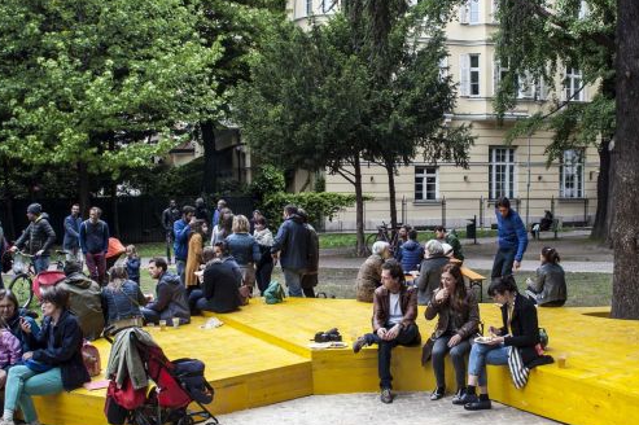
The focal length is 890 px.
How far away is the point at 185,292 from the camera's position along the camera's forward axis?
1329 cm

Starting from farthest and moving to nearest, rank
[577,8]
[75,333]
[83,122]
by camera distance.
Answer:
[83,122], [577,8], [75,333]

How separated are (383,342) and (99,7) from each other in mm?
25626

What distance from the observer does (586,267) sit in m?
22.9

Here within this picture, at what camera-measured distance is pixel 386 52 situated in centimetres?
1466

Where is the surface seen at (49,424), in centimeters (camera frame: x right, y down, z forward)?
(-272, 214, 915)

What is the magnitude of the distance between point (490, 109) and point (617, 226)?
2878cm

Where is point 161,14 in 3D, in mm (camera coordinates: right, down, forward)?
(-5878, -7371, 33878)

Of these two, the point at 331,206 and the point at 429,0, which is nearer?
the point at 429,0

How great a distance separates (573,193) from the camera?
44.1 metres

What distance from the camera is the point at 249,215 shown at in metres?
38.5

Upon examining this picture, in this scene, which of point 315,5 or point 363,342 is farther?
point 315,5

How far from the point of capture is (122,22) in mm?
32321

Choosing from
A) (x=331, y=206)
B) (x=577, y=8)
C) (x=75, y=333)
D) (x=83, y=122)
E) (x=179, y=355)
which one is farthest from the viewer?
(x=331, y=206)

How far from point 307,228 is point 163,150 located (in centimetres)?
1959

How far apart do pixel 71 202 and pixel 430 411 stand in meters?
29.7

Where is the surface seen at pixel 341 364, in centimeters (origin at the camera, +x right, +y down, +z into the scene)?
(25, 174, 1016)

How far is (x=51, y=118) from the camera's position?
30.8 m

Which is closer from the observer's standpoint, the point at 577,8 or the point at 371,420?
the point at 371,420

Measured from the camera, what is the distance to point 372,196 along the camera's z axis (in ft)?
129

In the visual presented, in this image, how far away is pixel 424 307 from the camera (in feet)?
42.8

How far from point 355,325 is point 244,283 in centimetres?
315

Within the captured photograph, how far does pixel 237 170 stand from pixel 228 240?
3453 cm
